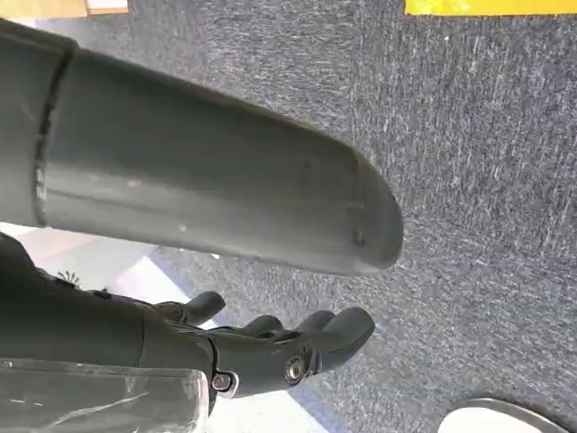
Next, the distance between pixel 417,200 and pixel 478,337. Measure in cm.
25.1
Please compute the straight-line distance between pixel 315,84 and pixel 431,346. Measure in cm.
54.5
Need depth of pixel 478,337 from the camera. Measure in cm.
66.9
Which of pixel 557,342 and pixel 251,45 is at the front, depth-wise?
pixel 557,342
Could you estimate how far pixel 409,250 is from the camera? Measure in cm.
71.5
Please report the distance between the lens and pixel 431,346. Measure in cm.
75.0
